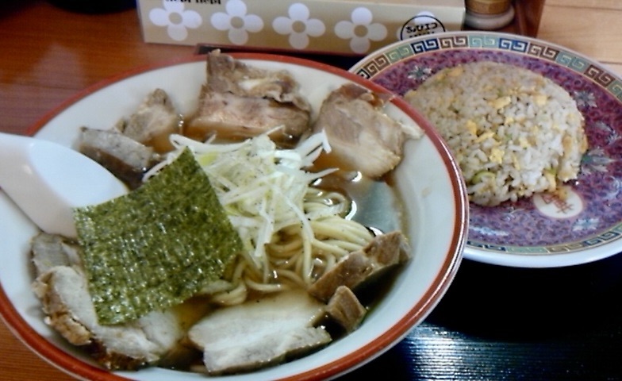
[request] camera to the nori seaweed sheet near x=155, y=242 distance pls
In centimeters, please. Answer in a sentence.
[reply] The nori seaweed sheet near x=155, y=242 sits 41.4 centimeters from the camera.
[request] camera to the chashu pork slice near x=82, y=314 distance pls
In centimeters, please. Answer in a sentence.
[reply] The chashu pork slice near x=82, y=314 sits 38.2 centimeters from the camera.
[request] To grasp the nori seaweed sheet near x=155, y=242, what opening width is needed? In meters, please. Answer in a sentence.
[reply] The true width of the nori seaweed sheet near x=155, y=242 is 0.074 meters.
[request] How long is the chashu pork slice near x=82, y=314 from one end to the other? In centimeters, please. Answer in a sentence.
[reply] Lengthwise, the chashu pork slice near x=82, y=314 comes in at around 6.9 centimeters.
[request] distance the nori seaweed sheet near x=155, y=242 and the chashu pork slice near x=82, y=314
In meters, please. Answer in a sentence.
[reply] Measured in 3D, the distance from the nori seaweed sheet near x=155, y=242 to the chashu pork slice near x=82, y=314 is 0.050 meters.
